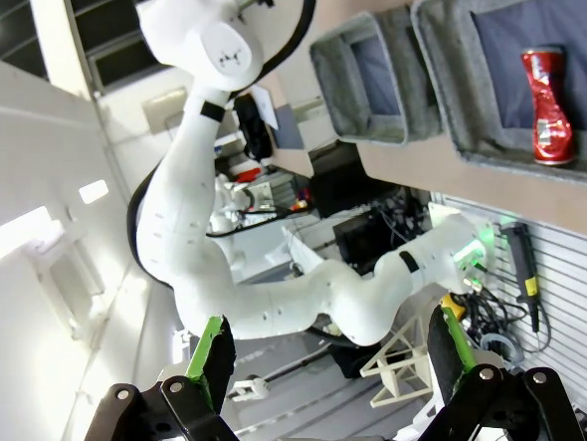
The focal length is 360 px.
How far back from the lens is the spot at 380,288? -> 28.5 inches
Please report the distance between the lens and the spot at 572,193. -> 14.0 inches
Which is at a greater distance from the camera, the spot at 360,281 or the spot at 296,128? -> the spot at 296,128
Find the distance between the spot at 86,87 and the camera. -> 193.1 inches
